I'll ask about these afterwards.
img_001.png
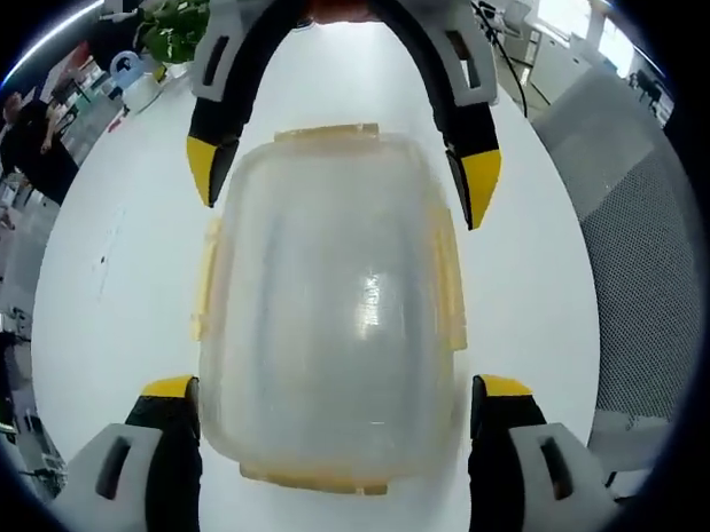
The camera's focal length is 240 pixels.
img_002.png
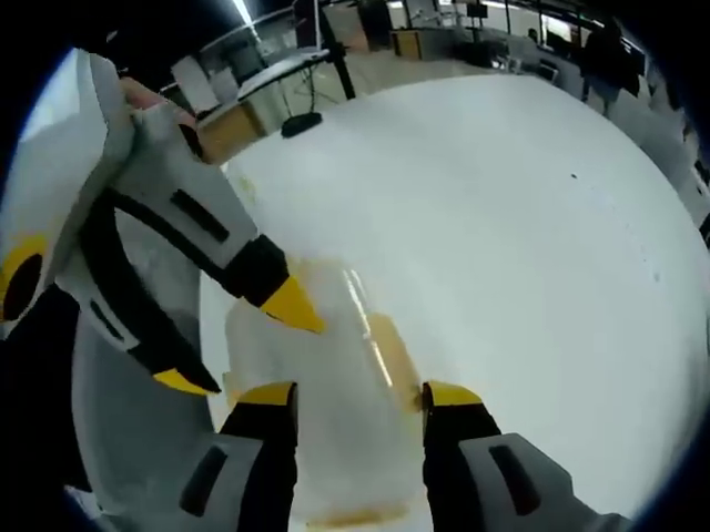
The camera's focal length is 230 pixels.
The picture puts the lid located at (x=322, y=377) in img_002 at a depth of 19 cm.
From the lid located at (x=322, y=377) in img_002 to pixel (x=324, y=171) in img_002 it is 29 cm.
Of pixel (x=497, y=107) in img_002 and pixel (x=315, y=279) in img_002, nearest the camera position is pixel (x=315, y=279) in img_002.
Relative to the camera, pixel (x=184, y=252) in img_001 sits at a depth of 19 cm.
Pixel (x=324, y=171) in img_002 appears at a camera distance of 34 cm.
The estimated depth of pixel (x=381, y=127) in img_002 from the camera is 37 cm.
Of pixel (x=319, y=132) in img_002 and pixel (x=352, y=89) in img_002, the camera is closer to pixel (x=319, y=132) in img_002.
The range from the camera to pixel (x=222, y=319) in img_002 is 25 cm.
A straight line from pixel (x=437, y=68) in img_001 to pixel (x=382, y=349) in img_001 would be 16 cm long.
